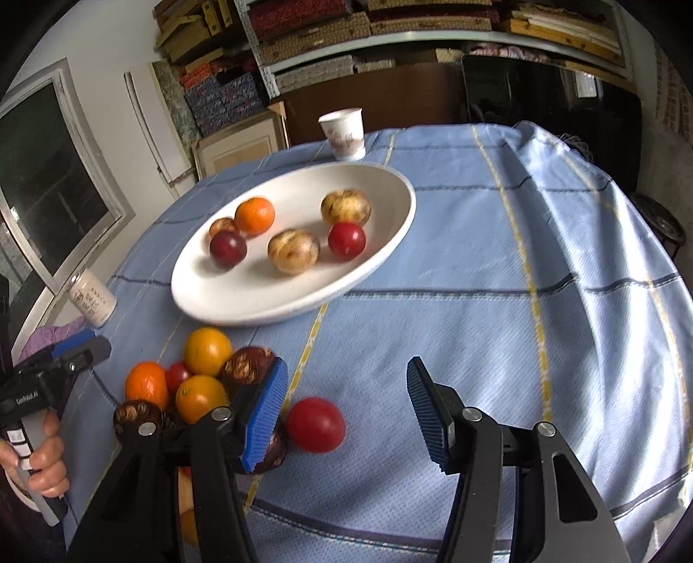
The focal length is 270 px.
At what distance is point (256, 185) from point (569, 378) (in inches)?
20.94

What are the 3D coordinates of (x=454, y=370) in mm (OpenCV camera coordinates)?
(63, 44, 146)

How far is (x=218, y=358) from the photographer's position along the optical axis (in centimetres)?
16.7

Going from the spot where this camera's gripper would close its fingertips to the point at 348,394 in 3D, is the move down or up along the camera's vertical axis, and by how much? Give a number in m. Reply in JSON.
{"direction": "down", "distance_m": 0.023}

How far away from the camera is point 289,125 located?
112.7cm

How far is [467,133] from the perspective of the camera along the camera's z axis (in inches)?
15.96

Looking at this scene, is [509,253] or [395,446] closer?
[395,446]

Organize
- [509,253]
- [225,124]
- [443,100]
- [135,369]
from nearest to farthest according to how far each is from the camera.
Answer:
[135,369]
[509,253]
[443,100]
[225,124]

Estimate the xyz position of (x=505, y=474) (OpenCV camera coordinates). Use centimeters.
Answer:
(8.0, 9.2, 9.6)

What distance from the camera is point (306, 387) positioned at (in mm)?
164

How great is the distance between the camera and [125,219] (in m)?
0.997

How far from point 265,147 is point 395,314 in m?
1.337

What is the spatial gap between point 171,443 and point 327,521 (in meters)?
0.094

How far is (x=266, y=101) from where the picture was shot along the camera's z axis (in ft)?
3.662

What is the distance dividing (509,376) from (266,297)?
0.192m

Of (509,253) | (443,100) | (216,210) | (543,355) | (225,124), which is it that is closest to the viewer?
(543,355)

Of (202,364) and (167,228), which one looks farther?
(167,228)

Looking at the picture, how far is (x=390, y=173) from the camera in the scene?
10.30 inches

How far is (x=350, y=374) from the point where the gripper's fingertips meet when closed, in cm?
3.6

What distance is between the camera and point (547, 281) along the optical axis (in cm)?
16.2

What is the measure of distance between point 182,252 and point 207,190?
1.228 feet

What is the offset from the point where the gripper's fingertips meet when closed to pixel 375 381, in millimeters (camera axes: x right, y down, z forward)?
(15, 16, 27)

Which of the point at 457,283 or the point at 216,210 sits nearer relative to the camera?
the point at 457,283

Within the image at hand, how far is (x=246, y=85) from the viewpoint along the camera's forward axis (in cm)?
105.0

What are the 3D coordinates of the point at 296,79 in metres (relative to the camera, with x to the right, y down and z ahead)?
(-0.261, -1.072, 0.987)

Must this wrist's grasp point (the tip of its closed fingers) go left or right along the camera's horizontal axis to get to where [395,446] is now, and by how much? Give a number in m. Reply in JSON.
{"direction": "right", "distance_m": 0.024}

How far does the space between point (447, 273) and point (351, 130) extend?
31.6 cm
